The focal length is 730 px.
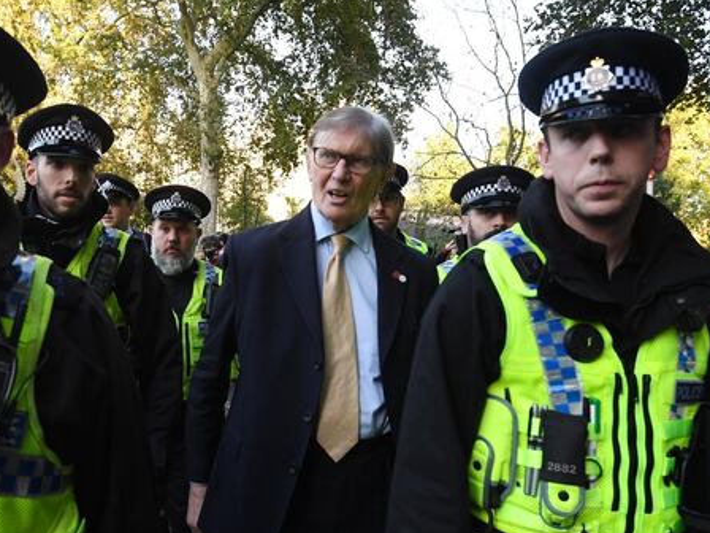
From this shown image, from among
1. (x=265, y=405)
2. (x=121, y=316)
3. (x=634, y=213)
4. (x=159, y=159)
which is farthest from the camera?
(x=159, y=159)

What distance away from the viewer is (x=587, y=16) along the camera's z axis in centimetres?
1489

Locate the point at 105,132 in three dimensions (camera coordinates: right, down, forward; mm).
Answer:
(-1375, -738, 3912)

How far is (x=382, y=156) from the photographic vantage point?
2.88 metres

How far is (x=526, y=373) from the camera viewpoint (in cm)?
181

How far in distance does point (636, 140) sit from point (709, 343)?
56 centimetres

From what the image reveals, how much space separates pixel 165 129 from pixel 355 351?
20017 millimetres

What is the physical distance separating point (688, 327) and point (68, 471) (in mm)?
1536

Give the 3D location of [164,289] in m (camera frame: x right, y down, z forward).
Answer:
(-0.99, 0.12, 3.67)

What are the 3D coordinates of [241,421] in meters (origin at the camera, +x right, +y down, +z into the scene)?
(-0.41, 0.56, 2.60)

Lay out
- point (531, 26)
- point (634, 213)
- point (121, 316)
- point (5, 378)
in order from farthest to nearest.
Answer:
point (531, 26) > point (121, 316) > point (634, 213) > point (5, 378)

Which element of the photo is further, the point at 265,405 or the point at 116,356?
the point at 265,405

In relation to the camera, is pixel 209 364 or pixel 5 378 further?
pixel 209 364

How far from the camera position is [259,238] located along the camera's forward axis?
9.18 ft

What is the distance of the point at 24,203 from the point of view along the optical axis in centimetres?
375

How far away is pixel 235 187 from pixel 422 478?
22.4 metres

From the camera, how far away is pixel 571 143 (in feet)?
6.56

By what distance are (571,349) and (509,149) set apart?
43.6 ft

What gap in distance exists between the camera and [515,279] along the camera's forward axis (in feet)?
6.17

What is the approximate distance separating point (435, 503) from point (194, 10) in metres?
18.7

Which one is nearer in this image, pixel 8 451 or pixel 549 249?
pixel 8 451

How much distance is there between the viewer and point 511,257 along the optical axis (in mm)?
1932

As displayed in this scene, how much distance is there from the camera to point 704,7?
14442 mm
